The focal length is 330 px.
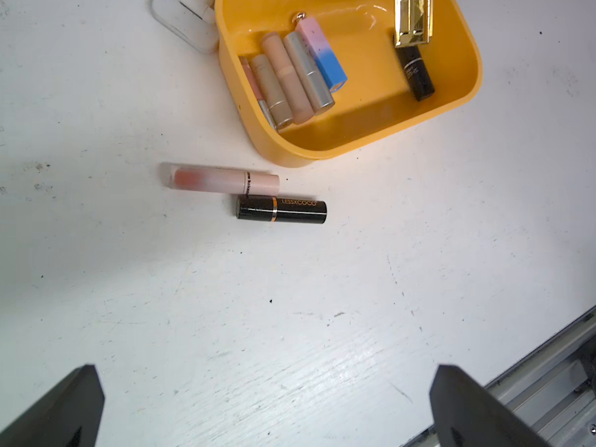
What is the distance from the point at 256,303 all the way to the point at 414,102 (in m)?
0.265

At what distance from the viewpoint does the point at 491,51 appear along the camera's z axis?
1.416ft

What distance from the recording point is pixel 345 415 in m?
0.294

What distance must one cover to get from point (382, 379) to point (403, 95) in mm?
271

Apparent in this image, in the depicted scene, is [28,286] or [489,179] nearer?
[28,286]

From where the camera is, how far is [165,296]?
0.255 meters

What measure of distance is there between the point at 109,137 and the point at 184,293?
13.3cm

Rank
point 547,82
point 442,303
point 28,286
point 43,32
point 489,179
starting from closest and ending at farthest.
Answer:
point 28,286 → point 43,32 → point 442,303 → point 489,179 → point 547,82

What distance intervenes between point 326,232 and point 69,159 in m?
0.221

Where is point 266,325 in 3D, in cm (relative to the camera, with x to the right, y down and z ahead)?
(-2.7, 7.8, 28.0)

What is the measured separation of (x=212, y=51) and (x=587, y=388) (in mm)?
517

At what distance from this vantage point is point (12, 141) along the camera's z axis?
0.230 metres

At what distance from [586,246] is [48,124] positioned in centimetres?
59.1

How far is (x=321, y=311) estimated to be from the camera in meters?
0.298

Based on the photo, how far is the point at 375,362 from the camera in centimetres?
31.0

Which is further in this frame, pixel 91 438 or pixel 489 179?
pixel 489 179

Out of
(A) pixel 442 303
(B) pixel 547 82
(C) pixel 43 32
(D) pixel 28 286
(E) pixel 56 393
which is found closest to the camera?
(E) pixel 56 393

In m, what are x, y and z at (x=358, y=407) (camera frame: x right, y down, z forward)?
(0.050, 0.146, 0.298)

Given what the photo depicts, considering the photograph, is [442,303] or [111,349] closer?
[111,349]

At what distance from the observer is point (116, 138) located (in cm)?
25.7

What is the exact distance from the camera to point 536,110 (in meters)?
0.444

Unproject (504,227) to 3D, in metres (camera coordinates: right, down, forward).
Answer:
(0.231, 0.002, 0.391)

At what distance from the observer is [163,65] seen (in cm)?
27.7
